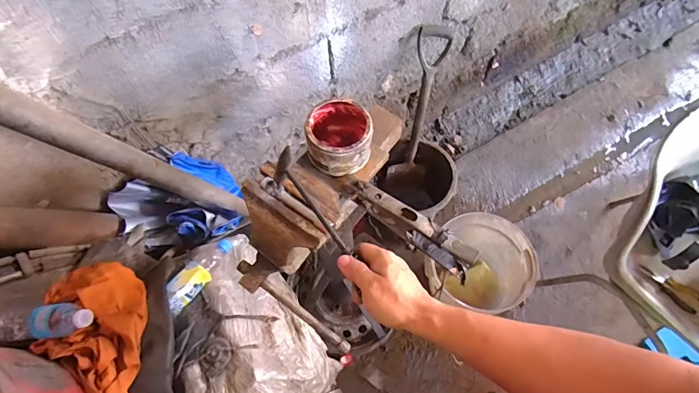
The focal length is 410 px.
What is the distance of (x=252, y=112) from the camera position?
1196mm

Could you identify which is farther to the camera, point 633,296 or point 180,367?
point 633,296

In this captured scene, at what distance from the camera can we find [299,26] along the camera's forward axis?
1.028m

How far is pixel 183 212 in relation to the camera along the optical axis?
1064 mm

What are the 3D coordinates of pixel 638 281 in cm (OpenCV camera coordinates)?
(76.6, 22.6, 107.6)

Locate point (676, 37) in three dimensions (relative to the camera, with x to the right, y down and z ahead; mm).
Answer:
(1687, -820, 2098)

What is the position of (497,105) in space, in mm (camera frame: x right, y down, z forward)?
(708, -436, 1944)

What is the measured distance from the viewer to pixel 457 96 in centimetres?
183.6

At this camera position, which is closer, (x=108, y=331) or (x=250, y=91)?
(x=108, y=331)

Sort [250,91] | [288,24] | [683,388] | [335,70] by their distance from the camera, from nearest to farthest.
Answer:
[683,388], [288,24], [250,91], [335,70]

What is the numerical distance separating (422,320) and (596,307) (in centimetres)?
142.0

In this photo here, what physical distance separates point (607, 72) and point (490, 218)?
1269mm

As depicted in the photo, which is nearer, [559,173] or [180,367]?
[180,367]

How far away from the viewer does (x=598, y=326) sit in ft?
4.812

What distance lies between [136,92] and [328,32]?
505mm

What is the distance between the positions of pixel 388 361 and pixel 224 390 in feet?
2.280

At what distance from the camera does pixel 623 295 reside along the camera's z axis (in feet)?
3.579

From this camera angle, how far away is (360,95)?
4.670 ft

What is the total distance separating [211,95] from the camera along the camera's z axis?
105.9 centimetres

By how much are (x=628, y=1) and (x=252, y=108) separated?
6.793 feet

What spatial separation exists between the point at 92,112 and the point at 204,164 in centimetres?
34.7

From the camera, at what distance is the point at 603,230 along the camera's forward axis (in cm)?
162.2

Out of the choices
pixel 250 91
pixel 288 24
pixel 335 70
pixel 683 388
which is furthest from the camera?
pixel 335 70
